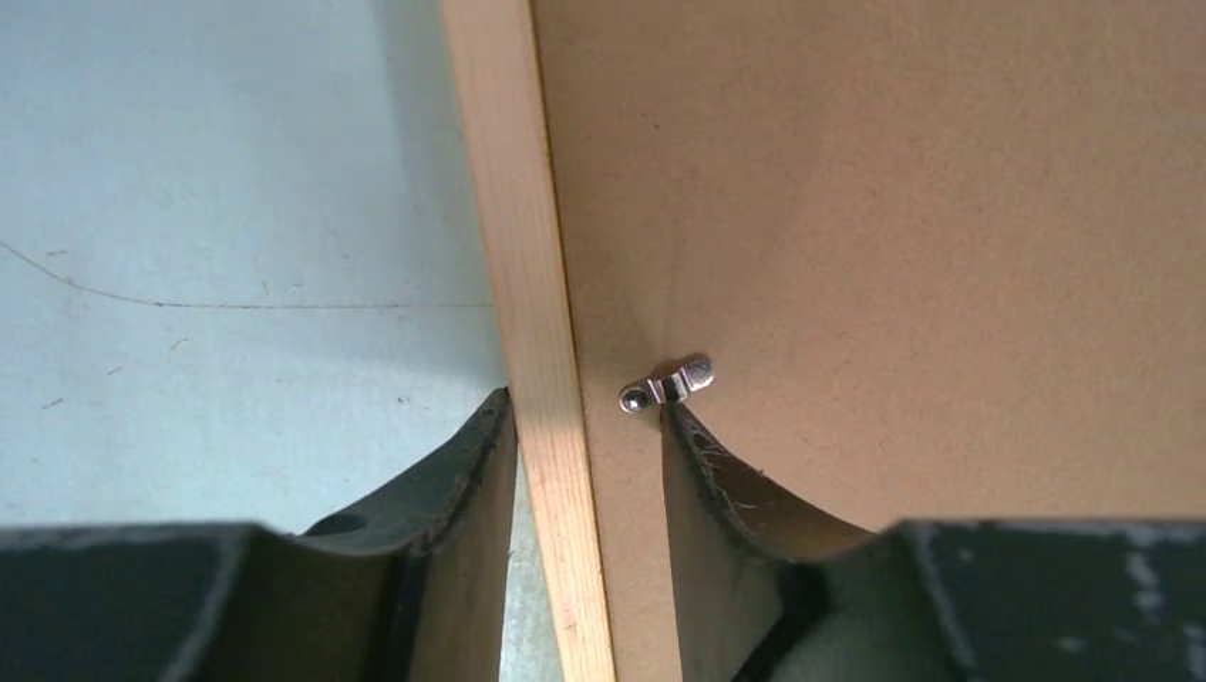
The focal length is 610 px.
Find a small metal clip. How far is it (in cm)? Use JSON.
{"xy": [659, 390], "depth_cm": 15.3}
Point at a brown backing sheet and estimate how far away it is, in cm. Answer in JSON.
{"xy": [881, 185], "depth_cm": 13.7}
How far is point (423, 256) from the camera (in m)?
0.14
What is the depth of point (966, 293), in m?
0.15
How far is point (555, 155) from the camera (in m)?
0.13
